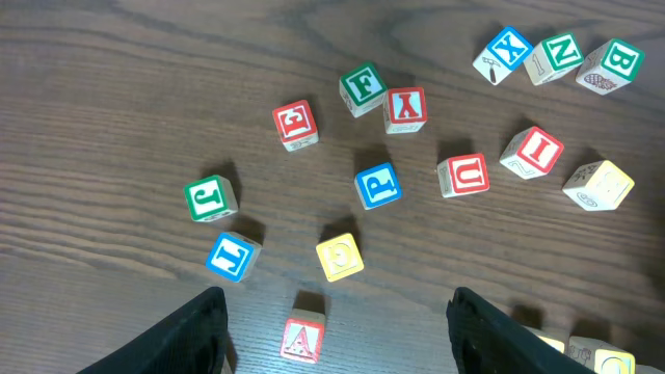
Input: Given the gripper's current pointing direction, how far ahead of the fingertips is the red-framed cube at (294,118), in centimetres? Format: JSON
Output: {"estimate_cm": 20.1}
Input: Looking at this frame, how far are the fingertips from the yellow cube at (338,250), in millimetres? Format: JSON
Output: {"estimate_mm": 168}
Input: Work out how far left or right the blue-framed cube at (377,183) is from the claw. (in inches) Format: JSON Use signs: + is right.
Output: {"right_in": 1.4}
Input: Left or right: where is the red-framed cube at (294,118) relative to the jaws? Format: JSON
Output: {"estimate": "left"}
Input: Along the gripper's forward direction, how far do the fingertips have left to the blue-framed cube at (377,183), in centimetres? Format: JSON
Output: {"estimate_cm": 17.2}
